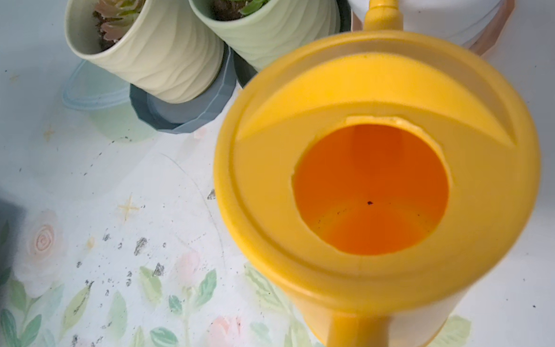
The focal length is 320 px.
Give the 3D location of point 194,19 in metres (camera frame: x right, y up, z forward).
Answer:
(-0.074, 0.136, 0.332)

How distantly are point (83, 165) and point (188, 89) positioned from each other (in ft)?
0.634

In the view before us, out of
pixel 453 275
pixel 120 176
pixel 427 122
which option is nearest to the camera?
pixel 453 275

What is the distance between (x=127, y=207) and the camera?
0.410 m

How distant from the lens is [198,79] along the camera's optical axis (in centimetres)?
35.9

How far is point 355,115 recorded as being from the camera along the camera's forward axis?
97mm

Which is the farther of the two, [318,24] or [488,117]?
[318,24]

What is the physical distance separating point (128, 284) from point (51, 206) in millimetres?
170

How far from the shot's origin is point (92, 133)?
1.540 feet

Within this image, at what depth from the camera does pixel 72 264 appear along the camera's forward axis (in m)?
0.433

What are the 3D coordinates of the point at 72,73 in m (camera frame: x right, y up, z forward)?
(-0.275, 0.128, 0.519)

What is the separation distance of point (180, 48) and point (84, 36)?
0.092 metres

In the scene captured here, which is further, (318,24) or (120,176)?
(120,176)

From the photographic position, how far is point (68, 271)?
0.434 meters

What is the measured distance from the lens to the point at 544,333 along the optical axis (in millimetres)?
186

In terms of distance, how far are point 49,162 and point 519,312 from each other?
56.9 centimetres

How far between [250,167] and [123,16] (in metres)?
0.302

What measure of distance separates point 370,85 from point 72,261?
448 millimetres

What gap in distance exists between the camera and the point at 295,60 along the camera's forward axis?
0.108 meters

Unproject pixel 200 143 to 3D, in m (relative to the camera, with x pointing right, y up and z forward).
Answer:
(-0.079, 0.030, 0.379)

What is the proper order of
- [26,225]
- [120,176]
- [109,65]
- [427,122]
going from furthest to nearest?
[26,225], [120,176], [109,65], [427,122]

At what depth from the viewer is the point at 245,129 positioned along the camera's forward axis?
10.1 centimetres

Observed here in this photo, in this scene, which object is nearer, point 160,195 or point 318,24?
point 318,24
